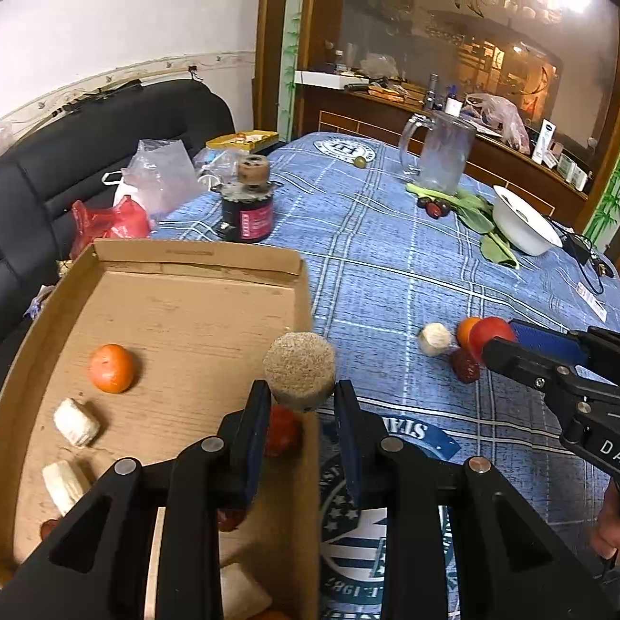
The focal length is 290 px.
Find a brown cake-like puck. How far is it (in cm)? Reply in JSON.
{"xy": [298, 365], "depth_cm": 11.3}
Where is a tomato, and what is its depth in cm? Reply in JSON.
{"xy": [489, 328], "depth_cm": 14.2}
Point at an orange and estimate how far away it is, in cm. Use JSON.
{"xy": [110, 366], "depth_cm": 15.8}
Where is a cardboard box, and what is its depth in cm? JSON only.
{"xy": [200, 313], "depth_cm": 23.1}
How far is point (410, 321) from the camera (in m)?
0.255
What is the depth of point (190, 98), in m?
0.883
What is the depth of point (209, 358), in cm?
20.5
